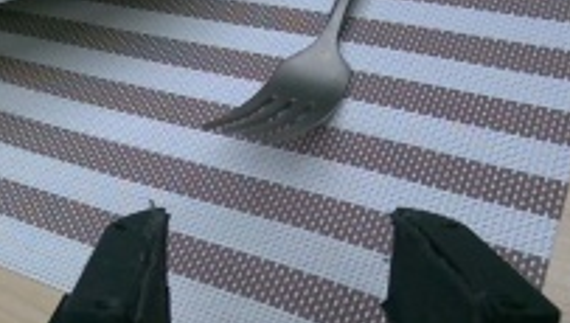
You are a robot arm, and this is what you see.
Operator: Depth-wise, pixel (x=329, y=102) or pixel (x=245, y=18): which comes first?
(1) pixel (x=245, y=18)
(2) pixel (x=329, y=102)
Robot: (2) pixel (x=329, y=102)
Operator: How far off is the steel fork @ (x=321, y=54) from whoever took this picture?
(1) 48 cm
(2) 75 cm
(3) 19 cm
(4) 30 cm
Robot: (3) 19 cm
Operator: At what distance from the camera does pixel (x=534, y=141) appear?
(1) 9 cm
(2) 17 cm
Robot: (2) 17 cm
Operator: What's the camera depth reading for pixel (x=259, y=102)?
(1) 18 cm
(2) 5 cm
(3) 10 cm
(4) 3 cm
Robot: (1) 18 cm
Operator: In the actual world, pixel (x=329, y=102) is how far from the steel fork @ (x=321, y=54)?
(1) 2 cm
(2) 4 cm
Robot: (1) 2 cm
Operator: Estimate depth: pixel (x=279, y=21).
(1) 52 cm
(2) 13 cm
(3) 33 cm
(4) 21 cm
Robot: (4) 21 cm
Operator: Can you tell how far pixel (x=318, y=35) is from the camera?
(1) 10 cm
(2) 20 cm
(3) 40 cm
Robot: (2) 20 cm
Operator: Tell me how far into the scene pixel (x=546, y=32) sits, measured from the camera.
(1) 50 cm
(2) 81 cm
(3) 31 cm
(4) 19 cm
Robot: (4) 19 cm
